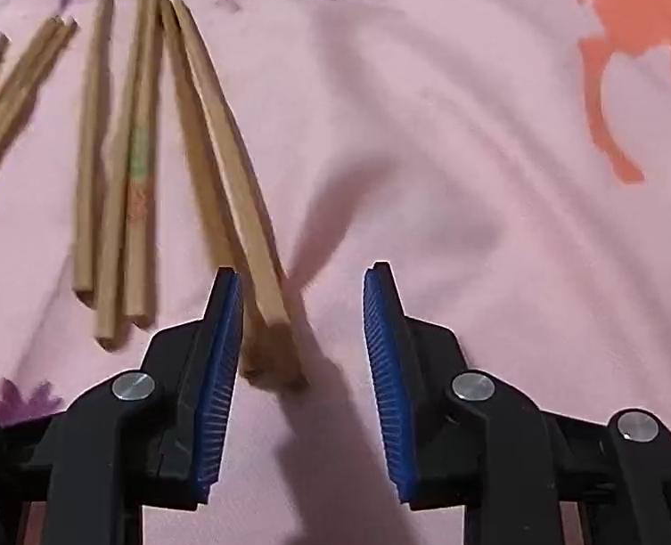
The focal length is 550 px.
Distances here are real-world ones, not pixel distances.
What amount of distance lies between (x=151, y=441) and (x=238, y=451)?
0.055 m

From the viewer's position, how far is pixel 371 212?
6.15 inches

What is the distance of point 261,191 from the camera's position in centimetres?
16.4

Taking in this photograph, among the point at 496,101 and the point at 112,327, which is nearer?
the point at 112,327

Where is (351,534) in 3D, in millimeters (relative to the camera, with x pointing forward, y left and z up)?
(111, -4, -58)

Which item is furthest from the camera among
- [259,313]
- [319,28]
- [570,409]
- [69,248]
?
[319,28]

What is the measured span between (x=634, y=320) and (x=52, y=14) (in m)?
0.318

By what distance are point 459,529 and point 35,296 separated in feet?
0.444

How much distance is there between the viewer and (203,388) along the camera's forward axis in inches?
3.24

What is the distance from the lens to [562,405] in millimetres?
120

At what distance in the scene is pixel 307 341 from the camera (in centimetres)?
13.9

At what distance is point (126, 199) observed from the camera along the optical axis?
172 millimetres

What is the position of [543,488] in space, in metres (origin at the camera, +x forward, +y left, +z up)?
(0.062, -0.026, -0.029)

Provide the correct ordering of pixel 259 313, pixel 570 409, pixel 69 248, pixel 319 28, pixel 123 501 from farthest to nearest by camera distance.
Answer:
pixel 319 28
pixel 69 248
pixel 259 313
pixel 570 409
pixel 123 501

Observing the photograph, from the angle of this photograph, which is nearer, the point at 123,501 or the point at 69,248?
the point at 123,501

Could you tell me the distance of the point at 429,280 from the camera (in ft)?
0.473

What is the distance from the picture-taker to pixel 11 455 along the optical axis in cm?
6.7

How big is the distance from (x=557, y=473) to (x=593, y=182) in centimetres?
10.9

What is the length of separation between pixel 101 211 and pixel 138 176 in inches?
0.70

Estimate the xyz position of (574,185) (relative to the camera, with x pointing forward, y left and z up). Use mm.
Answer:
(152, -72, 23)

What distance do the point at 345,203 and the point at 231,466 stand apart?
7.9 centimetres

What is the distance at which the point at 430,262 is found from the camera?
0.147m

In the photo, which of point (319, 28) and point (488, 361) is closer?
point (488, 361)
